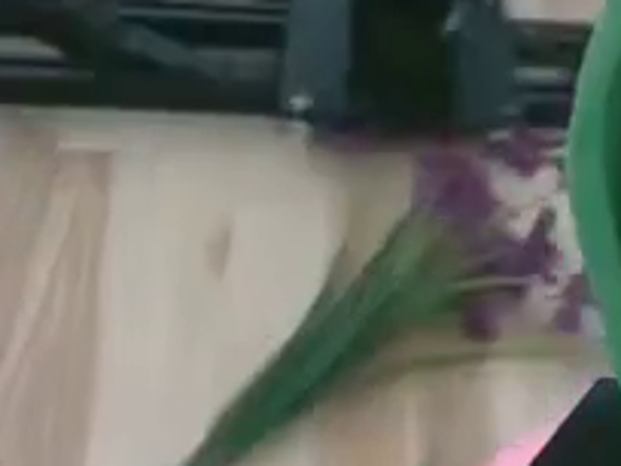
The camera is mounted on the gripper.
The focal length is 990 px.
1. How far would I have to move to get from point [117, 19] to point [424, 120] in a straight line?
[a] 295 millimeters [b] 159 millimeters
b
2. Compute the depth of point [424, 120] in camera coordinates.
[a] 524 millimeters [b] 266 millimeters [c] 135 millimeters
a
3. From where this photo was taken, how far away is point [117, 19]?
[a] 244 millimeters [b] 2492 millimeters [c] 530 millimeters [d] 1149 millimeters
c
